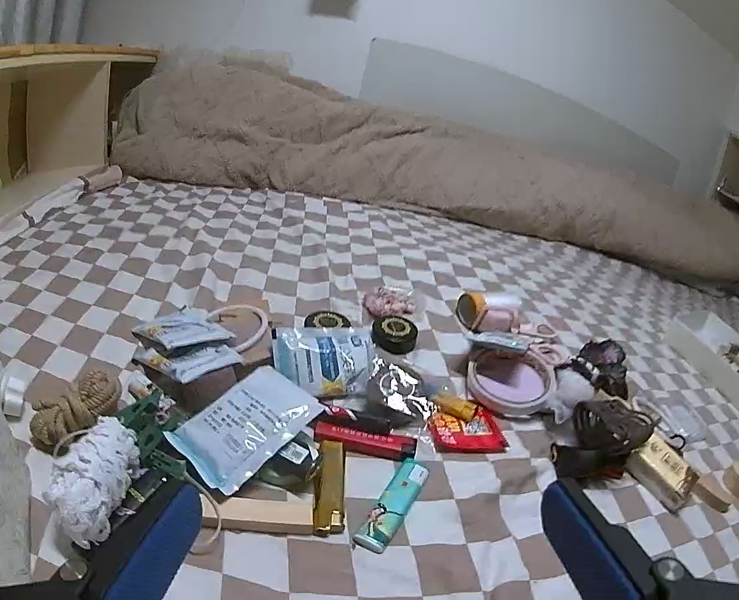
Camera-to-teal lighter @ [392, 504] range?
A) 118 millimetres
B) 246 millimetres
B

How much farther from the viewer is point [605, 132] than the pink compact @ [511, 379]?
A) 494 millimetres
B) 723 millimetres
B

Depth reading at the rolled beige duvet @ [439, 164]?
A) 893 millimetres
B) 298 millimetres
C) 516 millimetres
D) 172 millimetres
A

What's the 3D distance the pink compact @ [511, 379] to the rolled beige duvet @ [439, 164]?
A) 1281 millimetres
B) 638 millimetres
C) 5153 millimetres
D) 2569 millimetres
B

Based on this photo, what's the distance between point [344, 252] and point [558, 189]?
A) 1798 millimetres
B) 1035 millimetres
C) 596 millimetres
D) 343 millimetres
C

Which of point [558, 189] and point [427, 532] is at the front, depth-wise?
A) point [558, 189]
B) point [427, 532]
B

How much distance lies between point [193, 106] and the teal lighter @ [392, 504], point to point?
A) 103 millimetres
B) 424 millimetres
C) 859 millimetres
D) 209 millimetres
C

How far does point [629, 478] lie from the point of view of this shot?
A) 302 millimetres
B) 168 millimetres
A

